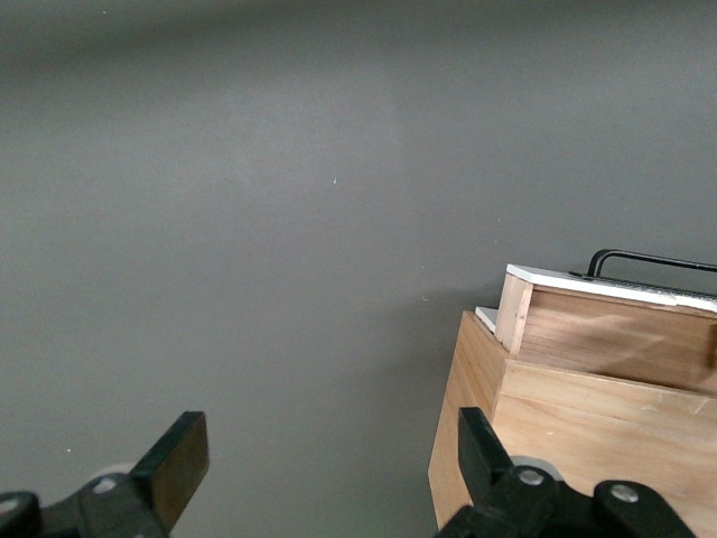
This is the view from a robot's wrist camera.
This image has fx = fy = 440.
How much distance separates the camera from the spot at pixel [77, 240]? Give it in cm. Just the number. Answer: 60.8
Looking at this photo, what's the depth of the spot at pixel [131, 489]? Give it in cm. Just the number. Answer: 10.8
Give the depth of the spot at pixel [589, 52] relative to the camera. Give it in cm. Just the number. Answer: 54.8
Looking at this photo, is the spot at pixel [587, 499] or the spot at pixel [375, 120] farther from where the picture was taken? Answer: spot at pixel [375, 120]
Camera distance of the spot at pixel [59, 178]? Give it in cm. Just the number. Answer: 59.5
distance camera the spot at pixel [446, 283]
Give it in cm. Just the number. Answer: 60.1
Give an estimate of the distance between the spot at pixel [587, 499] and the spot at pixel [589, 52]. Give it in cm. Just the number. Answer: 60.5
